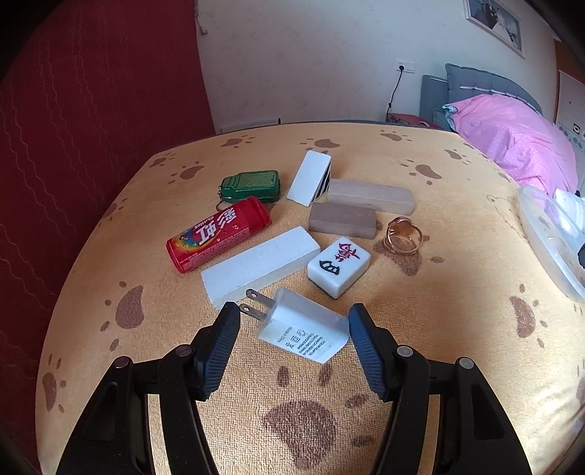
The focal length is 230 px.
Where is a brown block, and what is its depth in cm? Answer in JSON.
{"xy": [332, 218], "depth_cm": 19.1}
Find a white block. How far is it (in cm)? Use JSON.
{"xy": [267, 262], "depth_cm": 16.3}
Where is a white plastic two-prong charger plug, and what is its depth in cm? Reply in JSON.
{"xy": [295, 323], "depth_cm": 10.3}
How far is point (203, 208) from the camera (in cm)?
24.1
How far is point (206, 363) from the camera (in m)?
0.068
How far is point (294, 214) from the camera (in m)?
0.219
